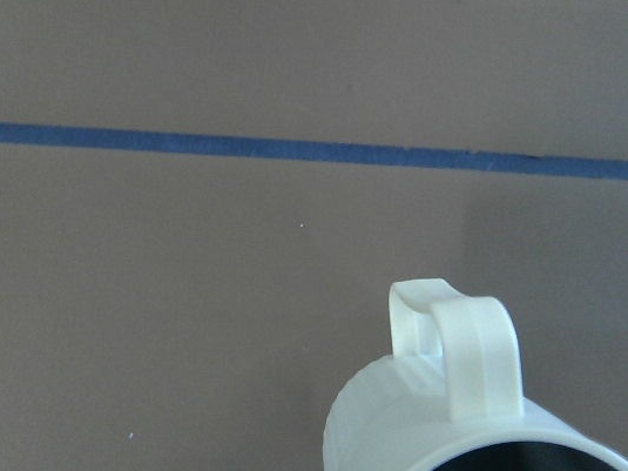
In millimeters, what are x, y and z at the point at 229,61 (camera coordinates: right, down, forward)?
(-41, -84, 267)

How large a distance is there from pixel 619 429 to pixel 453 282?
4.35 inches

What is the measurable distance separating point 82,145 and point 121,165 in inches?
0.81

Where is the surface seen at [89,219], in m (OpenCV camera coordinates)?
(-0.107, -0.008, 0.258)

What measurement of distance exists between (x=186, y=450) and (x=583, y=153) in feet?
0.799

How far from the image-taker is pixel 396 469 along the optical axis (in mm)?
148

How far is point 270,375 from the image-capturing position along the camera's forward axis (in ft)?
0.854

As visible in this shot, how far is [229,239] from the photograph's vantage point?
0.262 meters

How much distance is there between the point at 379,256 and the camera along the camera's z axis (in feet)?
0.876

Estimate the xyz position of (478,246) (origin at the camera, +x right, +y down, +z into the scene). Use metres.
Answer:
(0.081, 0.005, 0.271)

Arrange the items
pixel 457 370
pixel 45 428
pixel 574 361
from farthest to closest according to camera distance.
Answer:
1. pixel 574 361
2. pixel 45 428
3. pixel 457 370

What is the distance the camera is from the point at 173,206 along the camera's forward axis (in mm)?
261

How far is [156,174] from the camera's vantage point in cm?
26.1

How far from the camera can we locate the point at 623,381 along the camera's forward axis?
27.3 centimetres

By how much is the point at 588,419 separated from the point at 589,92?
163 millimetres

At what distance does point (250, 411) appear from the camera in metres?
0.259

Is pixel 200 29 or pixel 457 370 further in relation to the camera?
pixel 200 29

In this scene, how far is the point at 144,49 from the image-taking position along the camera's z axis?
26.4 cm

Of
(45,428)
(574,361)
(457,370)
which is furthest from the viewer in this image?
(574,361)

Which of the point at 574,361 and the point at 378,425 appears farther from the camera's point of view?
the point at 574,361

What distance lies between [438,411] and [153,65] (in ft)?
0.665

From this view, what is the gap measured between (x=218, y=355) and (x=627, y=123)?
9.20 inches

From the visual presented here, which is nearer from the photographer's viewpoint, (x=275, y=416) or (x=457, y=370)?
(x=457, y=370)
